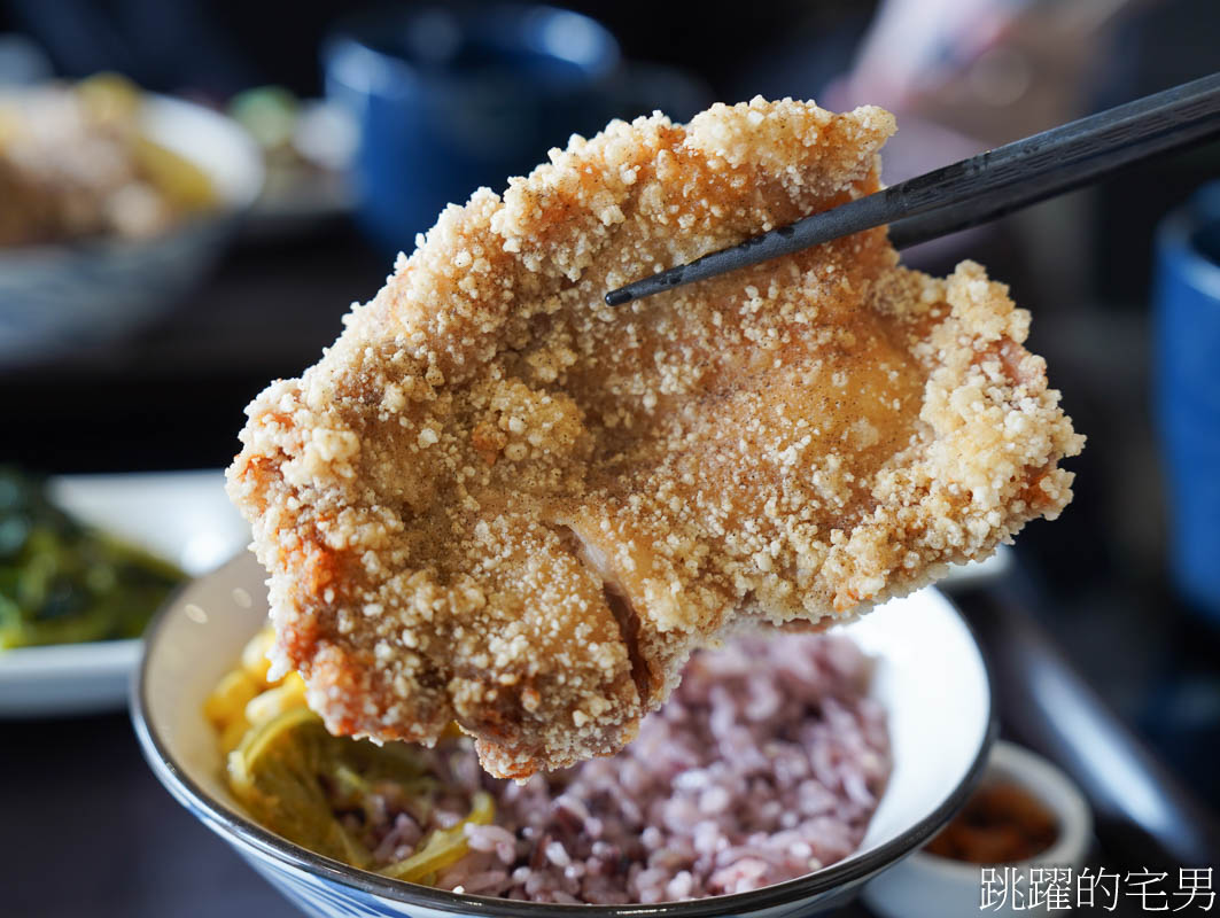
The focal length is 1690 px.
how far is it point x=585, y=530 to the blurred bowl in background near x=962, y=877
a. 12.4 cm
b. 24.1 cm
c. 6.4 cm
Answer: a
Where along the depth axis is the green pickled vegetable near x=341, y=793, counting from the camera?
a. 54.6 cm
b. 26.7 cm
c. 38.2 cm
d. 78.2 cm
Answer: c
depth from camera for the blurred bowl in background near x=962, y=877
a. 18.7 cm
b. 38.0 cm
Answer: b
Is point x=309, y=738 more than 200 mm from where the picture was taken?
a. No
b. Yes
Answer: b
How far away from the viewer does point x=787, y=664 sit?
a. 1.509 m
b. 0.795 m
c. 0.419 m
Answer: c
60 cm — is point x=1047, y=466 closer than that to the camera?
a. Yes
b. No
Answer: a
